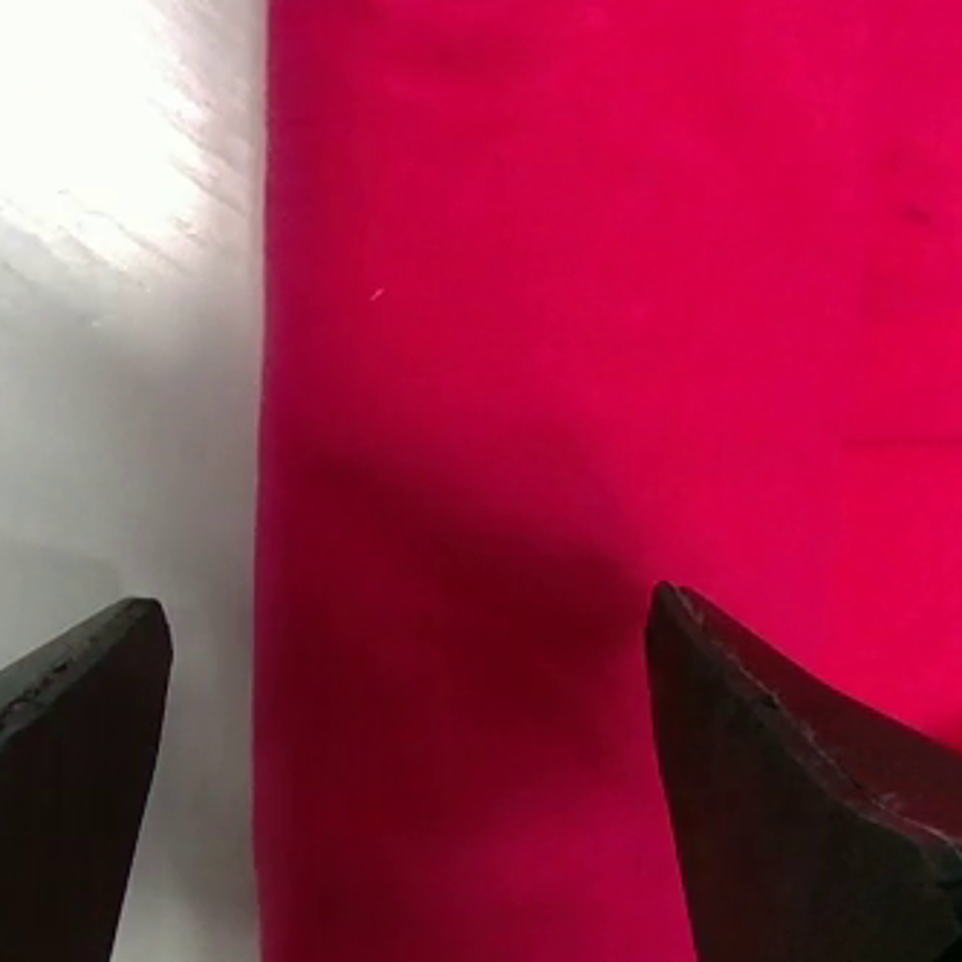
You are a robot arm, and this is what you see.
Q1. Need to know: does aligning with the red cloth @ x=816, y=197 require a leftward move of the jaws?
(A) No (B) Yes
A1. (A) No

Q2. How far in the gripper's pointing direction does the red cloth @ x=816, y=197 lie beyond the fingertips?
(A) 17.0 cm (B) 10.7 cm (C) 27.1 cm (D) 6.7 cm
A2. (D) 6.7 cm

